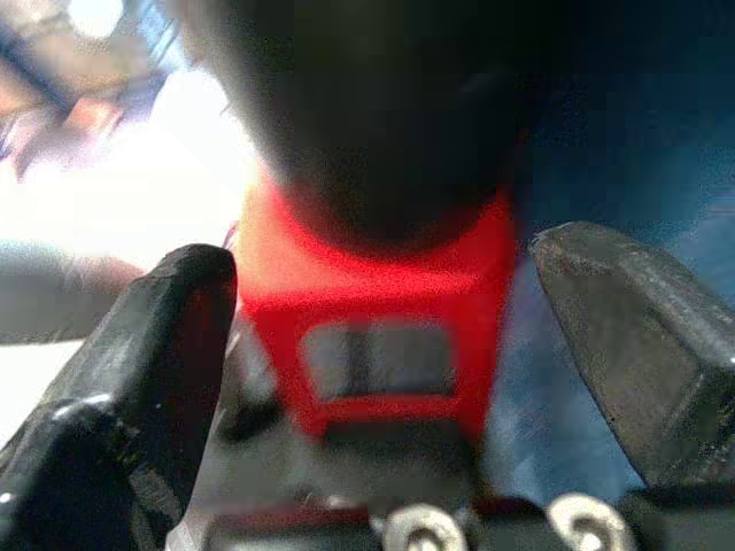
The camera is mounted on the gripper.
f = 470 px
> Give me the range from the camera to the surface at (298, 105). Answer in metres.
0.251 m.
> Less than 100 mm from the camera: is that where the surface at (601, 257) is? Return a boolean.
True
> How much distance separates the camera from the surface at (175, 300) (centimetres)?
7.0 cm.
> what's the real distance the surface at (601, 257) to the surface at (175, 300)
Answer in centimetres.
7.0 cm.
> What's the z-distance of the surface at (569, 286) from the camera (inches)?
3.5 in.
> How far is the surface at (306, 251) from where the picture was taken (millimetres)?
403 mm.
